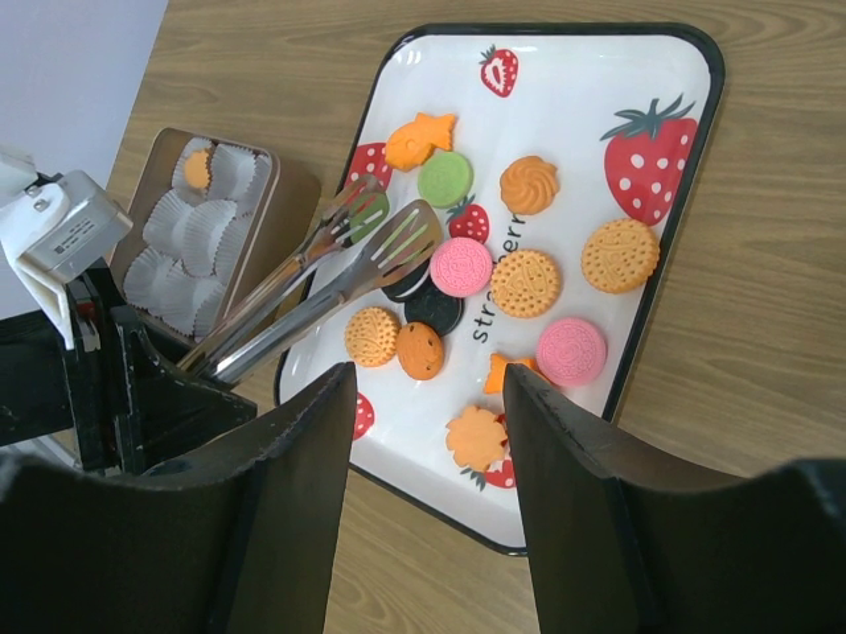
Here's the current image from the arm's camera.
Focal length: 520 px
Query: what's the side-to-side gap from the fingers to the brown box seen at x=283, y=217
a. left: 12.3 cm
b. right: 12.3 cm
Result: a
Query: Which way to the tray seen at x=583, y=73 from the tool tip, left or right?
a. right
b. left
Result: a
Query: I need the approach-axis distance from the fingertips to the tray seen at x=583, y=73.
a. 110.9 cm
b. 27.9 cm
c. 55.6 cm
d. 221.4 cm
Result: b
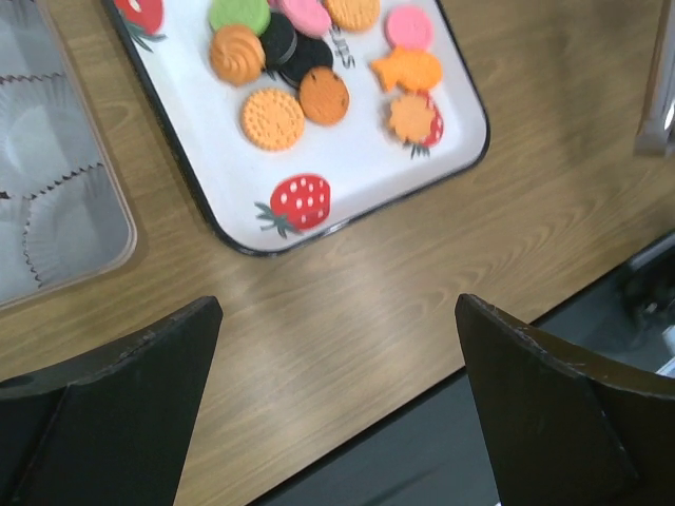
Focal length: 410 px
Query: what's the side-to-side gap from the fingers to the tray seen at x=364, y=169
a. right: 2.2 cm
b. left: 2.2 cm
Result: a
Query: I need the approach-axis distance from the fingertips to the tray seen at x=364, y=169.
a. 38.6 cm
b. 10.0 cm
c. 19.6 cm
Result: c
